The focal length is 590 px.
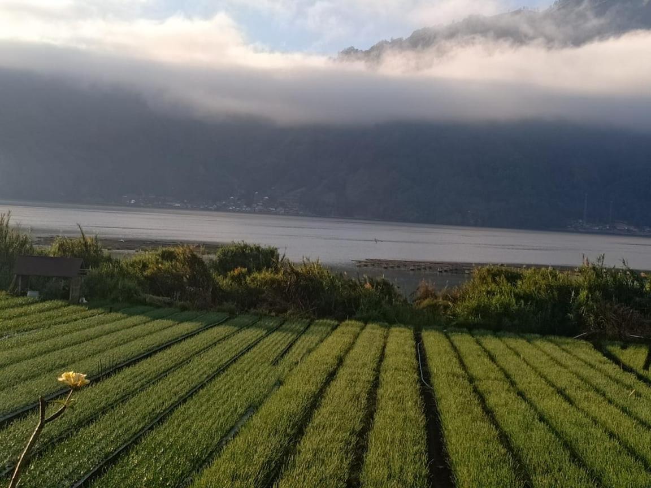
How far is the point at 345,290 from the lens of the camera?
52.1ft

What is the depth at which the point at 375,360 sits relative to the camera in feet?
30.9

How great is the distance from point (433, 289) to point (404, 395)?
1014 cm

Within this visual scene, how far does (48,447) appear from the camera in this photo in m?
5.28

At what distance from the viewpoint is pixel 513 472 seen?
207 inches

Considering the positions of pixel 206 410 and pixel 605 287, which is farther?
pixel 605 287

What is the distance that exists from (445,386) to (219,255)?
13397mm

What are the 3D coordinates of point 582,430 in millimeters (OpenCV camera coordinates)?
(2808, 2036, 6441)

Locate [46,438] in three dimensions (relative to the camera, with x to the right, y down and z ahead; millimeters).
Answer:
(-2572, 1790, 5434)

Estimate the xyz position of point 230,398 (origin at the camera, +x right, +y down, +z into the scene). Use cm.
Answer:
(-112, 183, 697)

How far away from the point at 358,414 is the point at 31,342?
5663 millimetres

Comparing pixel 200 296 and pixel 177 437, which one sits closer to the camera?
pixel 177 437

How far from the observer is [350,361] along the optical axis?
30.2ft

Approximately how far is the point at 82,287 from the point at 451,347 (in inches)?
358

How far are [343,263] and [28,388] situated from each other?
135ft

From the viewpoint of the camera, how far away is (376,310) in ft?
48.6

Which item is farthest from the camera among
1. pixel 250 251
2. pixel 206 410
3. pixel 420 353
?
pixel 250 251

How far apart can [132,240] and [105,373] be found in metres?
53.9

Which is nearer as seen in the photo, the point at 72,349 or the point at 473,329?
the point at 72,349

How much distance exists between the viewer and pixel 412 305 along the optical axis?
1598 centimetres

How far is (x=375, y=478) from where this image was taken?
501cm

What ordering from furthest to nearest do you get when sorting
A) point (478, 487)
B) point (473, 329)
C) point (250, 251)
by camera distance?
1. point (250, 251)
2. point (473, 329)
3. point (478, 487)

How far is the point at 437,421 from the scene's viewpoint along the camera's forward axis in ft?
22.1
